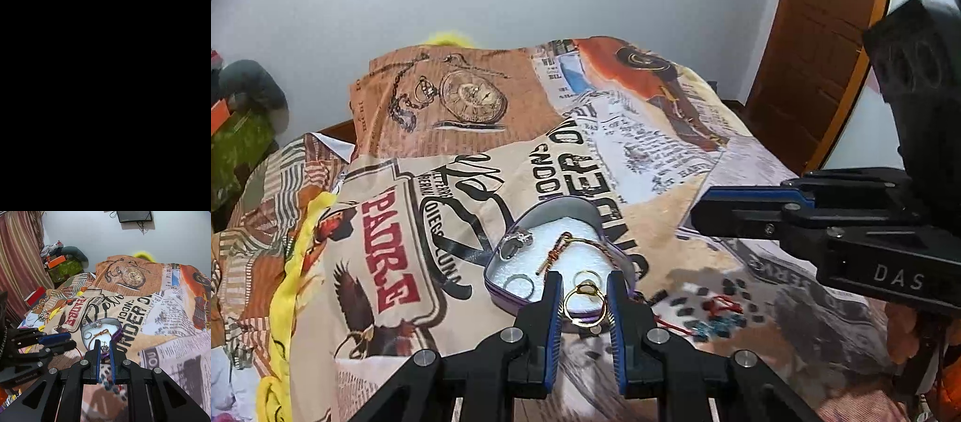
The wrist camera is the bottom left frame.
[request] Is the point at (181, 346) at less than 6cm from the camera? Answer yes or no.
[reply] no
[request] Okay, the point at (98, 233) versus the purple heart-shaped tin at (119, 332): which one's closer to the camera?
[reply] The purple heart-shaped tin at (119, 332), I think.
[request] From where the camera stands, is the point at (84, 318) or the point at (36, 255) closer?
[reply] The point at (84, 318), I think.
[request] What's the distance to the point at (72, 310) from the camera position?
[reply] The depth is 33.1cm.
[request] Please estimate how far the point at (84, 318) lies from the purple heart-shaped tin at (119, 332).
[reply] Around 13.3cm, point to point.
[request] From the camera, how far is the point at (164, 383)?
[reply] Approximately 5.0cm.
